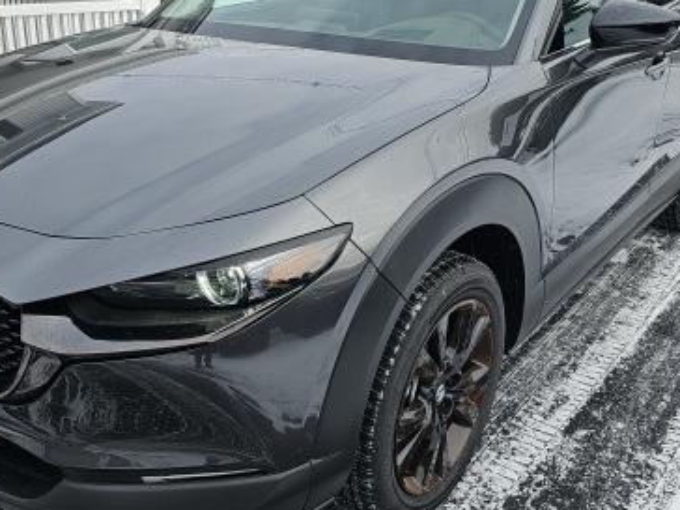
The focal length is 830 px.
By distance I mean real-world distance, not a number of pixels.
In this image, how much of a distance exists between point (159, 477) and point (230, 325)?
0.34 m

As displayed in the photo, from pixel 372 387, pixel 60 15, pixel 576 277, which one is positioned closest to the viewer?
pixel 372 387

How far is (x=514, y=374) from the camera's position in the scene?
3.07 m

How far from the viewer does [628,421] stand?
281 centimetres

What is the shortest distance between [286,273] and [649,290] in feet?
8.68

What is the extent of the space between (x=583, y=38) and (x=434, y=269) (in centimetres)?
118

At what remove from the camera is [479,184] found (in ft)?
7.00

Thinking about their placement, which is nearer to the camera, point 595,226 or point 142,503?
point 142,503

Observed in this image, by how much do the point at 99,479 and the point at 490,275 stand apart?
3.75ft

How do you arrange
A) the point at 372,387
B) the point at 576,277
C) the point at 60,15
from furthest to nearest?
the point at 60,15 > the point at 576,277 > the point at 372,387

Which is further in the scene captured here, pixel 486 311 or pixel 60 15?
pixel 60 15

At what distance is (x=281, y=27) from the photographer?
2.78 meters

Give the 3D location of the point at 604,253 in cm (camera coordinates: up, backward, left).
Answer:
(1, -314, -99)

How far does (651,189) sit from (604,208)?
0.62 metres

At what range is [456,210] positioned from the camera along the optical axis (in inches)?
80.4

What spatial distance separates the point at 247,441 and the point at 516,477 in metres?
1.16

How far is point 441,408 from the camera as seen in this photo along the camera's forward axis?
2.26 m

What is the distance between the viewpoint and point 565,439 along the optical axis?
2702 mm

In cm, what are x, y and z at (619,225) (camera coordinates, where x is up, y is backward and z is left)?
(11, -318, -105)

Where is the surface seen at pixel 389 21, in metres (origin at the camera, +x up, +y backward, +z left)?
(0.76, -2.68, -0.16)

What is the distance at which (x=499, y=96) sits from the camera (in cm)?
227

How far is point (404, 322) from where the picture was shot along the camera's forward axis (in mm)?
1935

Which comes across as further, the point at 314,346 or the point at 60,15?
the point at 60,15
